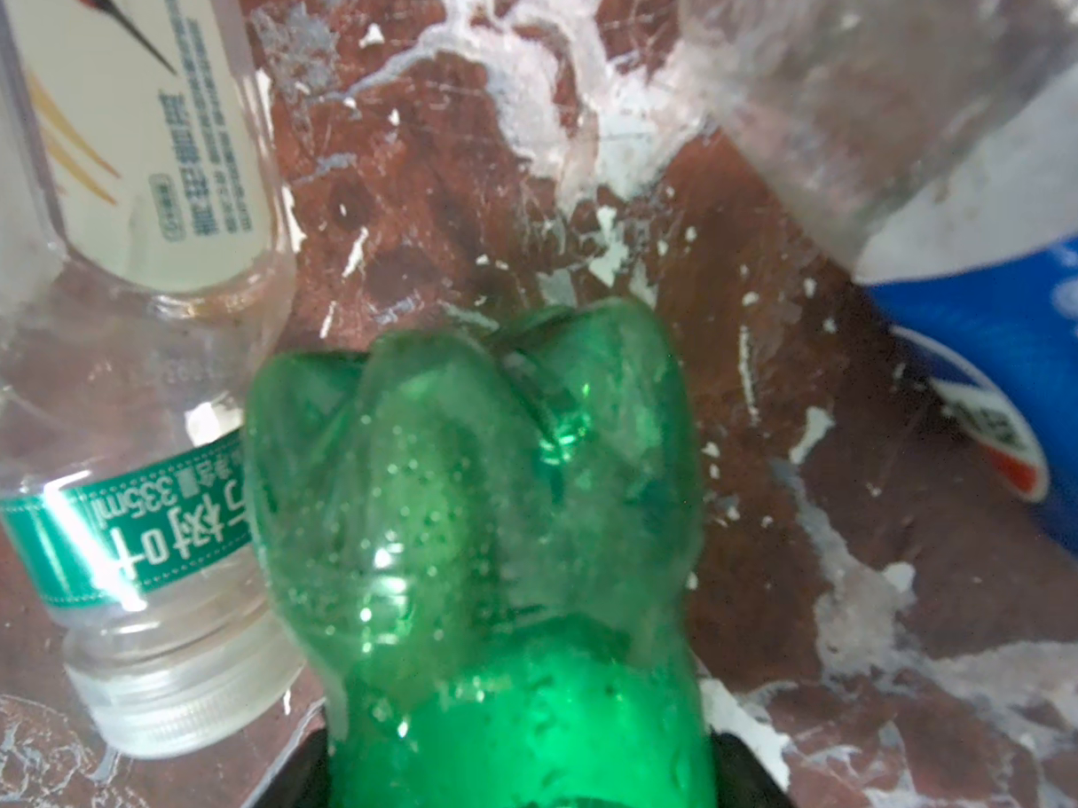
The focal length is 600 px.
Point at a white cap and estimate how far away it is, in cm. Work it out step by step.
Pixel: (168, 706)
Edge pixels: (178, 646), (209, 745)
Span in pixels = √((209 - 178)² + (745 - 646)²) = 104 px
Real span ≈ 1.9 cm
Distance = focal length · real span / span in pixels = 600 · 1.9 / 104 = 11.0 cm
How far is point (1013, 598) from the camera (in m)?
0.104
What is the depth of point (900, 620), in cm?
10.9
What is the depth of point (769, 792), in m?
0.077
